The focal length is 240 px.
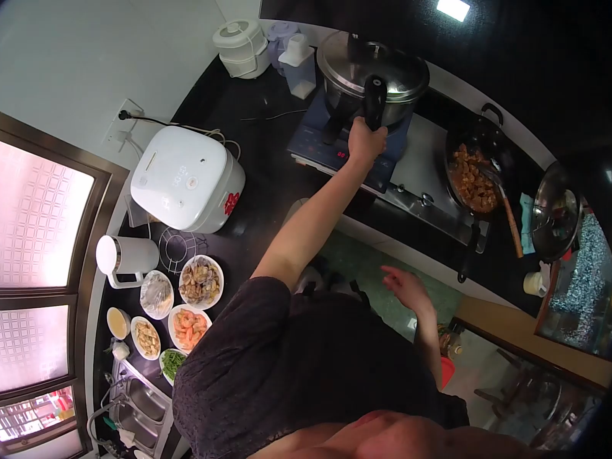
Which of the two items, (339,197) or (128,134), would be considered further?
(128,134)

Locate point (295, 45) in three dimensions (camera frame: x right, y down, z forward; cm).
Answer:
(-1.8, -57.0, 56.3)

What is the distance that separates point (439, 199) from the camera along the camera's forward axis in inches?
29.33

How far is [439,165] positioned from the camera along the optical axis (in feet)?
2.476

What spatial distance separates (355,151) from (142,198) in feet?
2.084

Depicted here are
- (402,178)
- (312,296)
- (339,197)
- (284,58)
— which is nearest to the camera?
(339,197)

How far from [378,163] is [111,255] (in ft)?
2.936

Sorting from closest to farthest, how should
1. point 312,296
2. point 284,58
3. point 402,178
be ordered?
point 312,296 < point 284,58 < point 402,178

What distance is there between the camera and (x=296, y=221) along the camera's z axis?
39.4 centimetres

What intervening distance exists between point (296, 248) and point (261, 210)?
51.1 centimetres

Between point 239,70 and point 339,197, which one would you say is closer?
point 339,197

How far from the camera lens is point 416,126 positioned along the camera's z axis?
75.9 centimetres

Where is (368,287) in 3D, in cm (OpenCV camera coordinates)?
(41.7, 38.3, 149.5)

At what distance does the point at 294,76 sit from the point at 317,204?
0.627 m

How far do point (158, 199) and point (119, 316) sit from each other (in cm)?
60.3

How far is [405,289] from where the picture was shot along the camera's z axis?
0.463m

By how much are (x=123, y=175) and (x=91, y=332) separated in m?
0.755

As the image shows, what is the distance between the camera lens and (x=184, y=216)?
23.21 inches

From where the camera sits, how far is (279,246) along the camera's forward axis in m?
0.391

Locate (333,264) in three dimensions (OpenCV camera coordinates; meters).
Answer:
(0.186, 0.234, 1.547)

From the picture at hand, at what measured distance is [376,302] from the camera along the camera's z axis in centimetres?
144.2

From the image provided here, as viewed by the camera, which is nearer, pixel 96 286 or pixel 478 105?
pixel 478 105

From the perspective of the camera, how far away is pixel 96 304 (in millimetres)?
679
